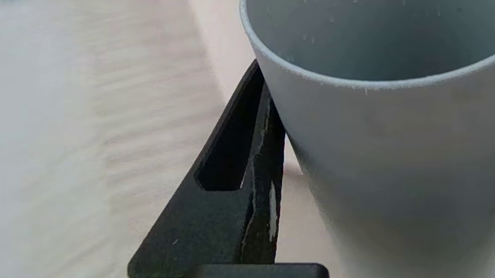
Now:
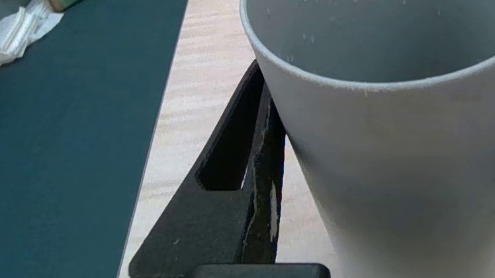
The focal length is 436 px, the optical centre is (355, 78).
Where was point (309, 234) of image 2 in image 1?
out of view
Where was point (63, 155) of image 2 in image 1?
out of view
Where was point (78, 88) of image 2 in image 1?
out of view
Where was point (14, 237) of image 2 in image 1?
out of view
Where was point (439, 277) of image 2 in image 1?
on the gripper
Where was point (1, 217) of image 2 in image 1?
out of view
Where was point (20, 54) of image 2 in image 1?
out of view
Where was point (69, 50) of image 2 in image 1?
out of view
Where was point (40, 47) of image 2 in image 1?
out of view
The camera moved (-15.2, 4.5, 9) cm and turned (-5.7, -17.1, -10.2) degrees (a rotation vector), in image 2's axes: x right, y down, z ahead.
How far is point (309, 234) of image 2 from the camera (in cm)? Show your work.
Same point in image 1: out of view, so can't triangulate
Estimated depth: about 16.5 cm
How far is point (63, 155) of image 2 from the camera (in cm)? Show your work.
Same point in image 1: out of view, so can't triangulate
Estimated depth: about 61.0 cm
